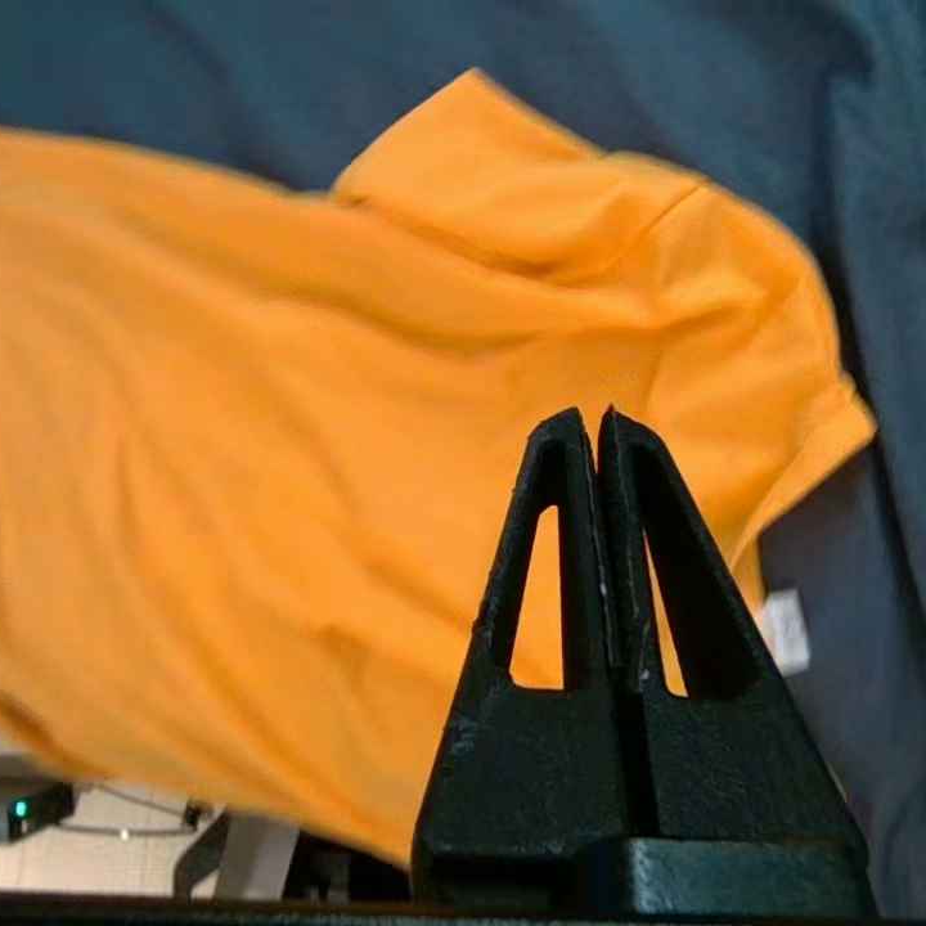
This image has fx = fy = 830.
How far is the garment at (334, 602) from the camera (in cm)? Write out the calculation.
Physical span ≈ 28.9 cm
Endpoints: (300, 193), (355, 840)
Apparent span = √((355 - 300)² + (840 - 193)²) = 649 px
Depth = focal length · physical span / apparent span = 830 · 28.9 / 649 = 37.0 cm
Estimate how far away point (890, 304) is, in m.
0.292
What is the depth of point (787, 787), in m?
0.073
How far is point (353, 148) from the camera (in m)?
0.374
